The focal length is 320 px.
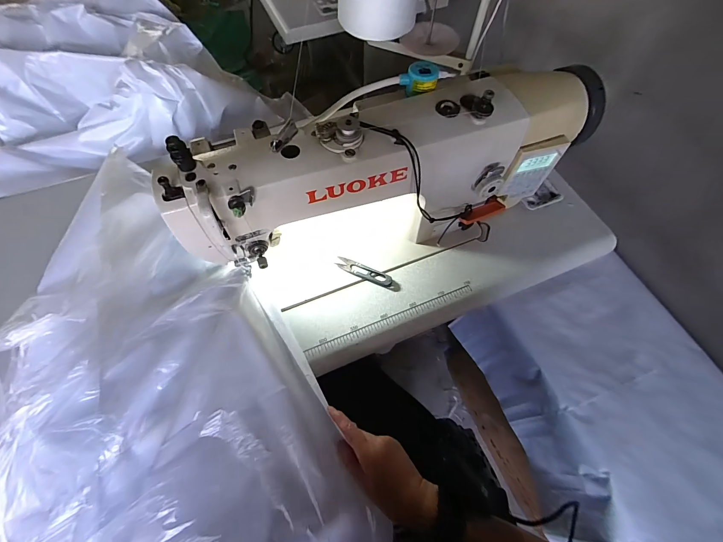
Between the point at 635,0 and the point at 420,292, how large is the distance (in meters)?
0.834

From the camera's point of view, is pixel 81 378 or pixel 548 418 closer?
pixel 81 378

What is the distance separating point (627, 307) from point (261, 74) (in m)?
2.373

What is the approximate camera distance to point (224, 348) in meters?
0.451

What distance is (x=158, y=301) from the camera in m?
0.481

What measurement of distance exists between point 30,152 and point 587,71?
42.64 inches

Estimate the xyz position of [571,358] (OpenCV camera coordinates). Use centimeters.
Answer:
(46.0, 19.2, 69.4)

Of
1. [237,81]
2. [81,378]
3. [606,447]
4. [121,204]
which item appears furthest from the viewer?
[237,81]

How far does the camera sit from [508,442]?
0.977 meters

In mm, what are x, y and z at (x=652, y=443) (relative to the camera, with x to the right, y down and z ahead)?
(576, 342, 629)

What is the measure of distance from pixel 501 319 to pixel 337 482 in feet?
1.676

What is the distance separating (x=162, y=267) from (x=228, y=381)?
0.765ft

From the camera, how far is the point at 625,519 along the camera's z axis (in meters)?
0.576

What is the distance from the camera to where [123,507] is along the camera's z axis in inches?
14.85

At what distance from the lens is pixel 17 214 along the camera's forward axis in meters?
0.678

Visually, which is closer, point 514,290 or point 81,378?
point 81,378

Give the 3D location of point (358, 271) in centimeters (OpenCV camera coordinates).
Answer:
(-0.6, 0.1, 53.1)

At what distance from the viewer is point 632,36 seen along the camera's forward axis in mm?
710

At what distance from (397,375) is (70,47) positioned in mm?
1479

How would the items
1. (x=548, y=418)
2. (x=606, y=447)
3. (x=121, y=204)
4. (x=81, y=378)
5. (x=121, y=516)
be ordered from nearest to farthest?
(x=121, y=516) < (x=81, y=378) < (x=121, y=204) < (x=606, y=447) < (x=548, y=418)

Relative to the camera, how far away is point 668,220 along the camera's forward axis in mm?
770

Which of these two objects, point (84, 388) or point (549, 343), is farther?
point (549, 343)

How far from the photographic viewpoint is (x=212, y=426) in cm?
41.0
